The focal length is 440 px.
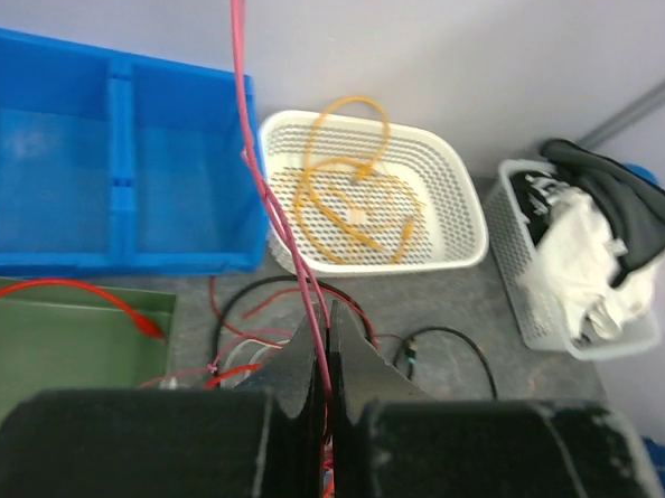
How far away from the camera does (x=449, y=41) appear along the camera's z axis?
574 mm

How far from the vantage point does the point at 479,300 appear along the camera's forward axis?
0.734 meters

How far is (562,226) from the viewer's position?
703mm

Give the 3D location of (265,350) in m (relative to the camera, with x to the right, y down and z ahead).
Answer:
(-0.082, 0.126, 0.539)

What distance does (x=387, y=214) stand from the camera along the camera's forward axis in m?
0.717

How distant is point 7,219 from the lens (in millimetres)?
472

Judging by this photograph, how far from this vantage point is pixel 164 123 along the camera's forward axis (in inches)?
23.32

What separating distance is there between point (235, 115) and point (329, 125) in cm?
13.6

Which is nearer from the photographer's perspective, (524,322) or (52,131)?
(52,131)

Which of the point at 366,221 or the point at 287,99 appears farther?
the point at 366,221

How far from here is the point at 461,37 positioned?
57.0 cm

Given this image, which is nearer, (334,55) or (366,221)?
(334,55)

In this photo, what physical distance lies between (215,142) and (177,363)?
0.312m

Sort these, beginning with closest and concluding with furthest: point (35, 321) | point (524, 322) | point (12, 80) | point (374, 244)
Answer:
1. point (35, 321)
2. point (12, 80)
3. point (374, 244)
4. point (524, 322)

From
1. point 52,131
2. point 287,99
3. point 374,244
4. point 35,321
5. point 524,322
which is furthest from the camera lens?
point 524,322

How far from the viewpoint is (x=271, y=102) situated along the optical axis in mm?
617

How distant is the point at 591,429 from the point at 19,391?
51.6 centimetres

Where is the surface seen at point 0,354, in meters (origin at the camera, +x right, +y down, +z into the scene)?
(-0.323, 0.103, 0.422)

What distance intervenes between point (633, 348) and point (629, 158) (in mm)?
345

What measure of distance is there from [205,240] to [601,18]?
23.62 inches

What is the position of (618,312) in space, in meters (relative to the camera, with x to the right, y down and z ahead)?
(0.475, 0.106, 0.717)

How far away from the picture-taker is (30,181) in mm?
498

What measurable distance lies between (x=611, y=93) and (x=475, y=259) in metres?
0.393
